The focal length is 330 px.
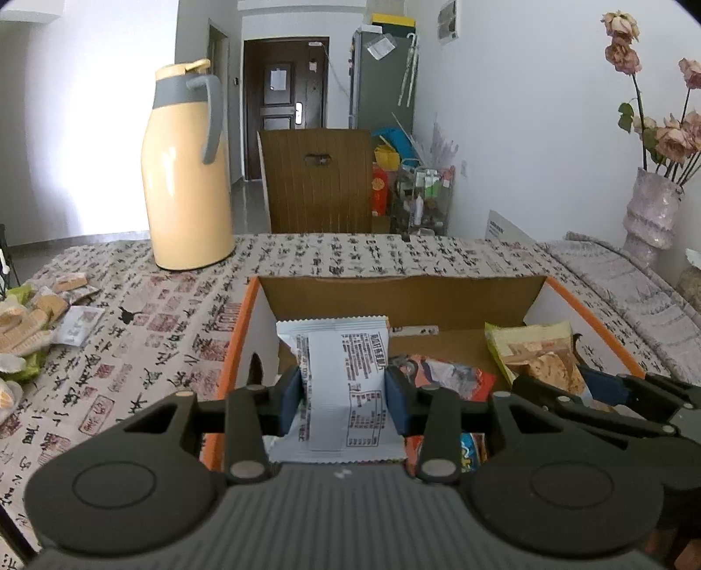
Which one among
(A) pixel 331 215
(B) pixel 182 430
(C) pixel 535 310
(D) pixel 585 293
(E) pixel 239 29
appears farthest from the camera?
(E) pixel 239 29

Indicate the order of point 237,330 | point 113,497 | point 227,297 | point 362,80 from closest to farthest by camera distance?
point 113,497
point 237,330
point 227,297
point 362,80

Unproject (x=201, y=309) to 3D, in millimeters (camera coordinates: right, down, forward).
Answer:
(-174, 20, 371)

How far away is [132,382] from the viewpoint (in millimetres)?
260

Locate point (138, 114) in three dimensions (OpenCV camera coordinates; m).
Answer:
(-1.672, -1.451, 1.969)

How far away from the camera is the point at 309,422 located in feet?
0.41

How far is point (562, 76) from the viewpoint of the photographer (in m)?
0.77

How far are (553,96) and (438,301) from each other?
1113 mm

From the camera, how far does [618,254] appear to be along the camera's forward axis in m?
0.54

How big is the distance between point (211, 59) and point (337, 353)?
400.2cm

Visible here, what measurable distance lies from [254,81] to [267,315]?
4.71m

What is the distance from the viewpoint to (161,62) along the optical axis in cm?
178.2

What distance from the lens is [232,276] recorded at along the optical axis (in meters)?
0.44

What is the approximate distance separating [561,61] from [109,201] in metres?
3.29

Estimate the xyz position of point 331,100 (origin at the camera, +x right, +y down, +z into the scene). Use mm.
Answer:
(-189, -2684, 4005)

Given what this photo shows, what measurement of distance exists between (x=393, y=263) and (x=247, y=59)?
4.66 metres

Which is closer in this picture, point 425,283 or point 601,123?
point 425,283

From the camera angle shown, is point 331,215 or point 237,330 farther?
point 331,215

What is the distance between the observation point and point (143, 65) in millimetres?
1753

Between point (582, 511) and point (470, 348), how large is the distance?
0.997ft

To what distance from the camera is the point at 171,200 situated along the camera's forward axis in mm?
404

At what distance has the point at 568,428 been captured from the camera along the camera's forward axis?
6.6cm
